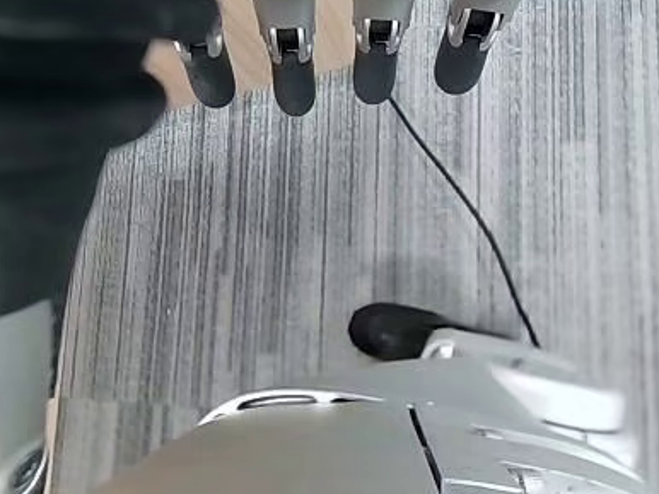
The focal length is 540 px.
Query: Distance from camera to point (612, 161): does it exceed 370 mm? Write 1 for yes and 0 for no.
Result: 1
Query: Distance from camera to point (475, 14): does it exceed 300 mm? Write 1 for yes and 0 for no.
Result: 0
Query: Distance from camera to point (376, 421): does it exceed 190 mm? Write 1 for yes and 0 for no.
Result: 0
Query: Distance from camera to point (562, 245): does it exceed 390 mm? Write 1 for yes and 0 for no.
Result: 1
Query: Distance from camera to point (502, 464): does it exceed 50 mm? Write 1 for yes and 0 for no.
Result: 1
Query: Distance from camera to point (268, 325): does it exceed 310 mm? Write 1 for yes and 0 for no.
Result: 1
